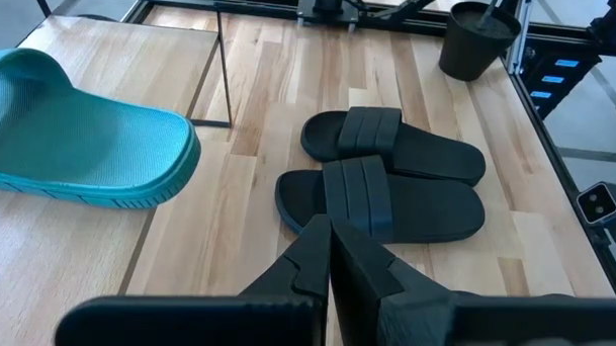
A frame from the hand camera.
(1) Of the two, the surface at (156, 94) and the surface at (408, 130), which one is farther back?
Solution: the surface at (408, 130)
(2) Does the surface at (465, 246) fall at a range of less than 8 in from the camera? True or false?
Solution: false
(3) For the log: distance between the surface at (274, 209) and the surface at (156, 94), in inches?
Solution: approx. 7.6 in
(4) how much behind the surface at (342, 248) is the surface at (256, 208)
[inches]
Solution: approx. 12.7 in
